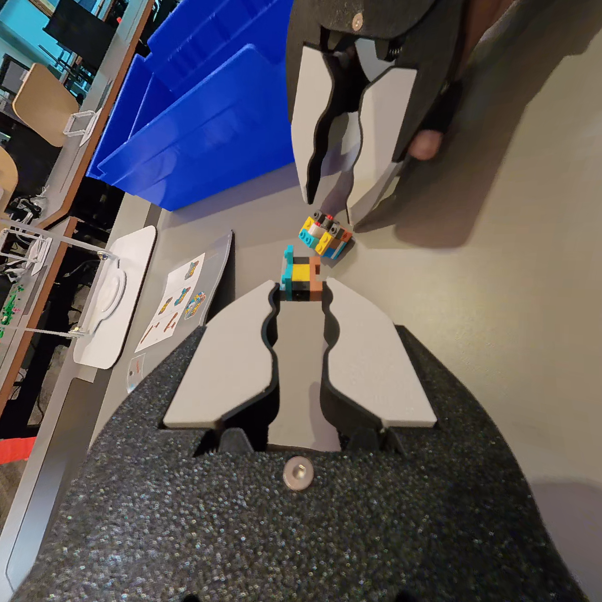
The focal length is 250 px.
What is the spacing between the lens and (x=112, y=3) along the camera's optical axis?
11.396ft

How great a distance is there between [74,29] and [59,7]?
0.427 feet

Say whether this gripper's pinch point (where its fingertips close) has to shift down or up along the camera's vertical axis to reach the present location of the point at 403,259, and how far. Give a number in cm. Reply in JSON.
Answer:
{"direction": "up", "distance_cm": 2.0}

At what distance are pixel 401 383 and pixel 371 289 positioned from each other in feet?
0.377

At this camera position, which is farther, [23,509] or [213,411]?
[23,509]

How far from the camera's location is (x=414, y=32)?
11.6 cm

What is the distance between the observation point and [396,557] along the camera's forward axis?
40 mm

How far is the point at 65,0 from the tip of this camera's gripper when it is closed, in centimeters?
352.2

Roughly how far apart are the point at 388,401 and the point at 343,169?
8.53 inches

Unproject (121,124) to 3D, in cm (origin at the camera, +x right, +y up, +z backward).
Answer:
(-23.5, 23.0, -33.0)

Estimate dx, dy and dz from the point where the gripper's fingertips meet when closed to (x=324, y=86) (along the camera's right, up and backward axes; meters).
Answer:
(0.015, 0.119, -0.007)

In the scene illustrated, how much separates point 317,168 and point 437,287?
123 millimetres

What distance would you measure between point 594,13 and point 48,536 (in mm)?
689

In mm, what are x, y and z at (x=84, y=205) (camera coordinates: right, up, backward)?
(-1372, 602, -1598)

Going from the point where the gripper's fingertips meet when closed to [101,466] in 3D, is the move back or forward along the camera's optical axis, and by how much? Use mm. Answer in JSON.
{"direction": "back", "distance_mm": 90}

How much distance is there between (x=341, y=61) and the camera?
0.509 ft

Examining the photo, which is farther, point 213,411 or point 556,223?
point 556,223

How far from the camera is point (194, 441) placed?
0.059 m

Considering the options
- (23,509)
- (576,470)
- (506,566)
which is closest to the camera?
(506,566)

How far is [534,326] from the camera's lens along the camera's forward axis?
0.128m

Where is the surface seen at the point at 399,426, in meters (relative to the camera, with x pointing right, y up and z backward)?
(0.024, -0.031, -0.062)

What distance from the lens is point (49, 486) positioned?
0.344 m

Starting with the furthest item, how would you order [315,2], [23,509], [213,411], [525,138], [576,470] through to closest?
[23,509] > [525,138] > [315,2] > [576,470] > [213,411]

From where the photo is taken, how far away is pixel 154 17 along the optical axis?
1886 millimetres

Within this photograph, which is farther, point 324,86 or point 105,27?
point 105,27

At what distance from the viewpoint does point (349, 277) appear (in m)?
0.193

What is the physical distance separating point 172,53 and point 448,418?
506 mm
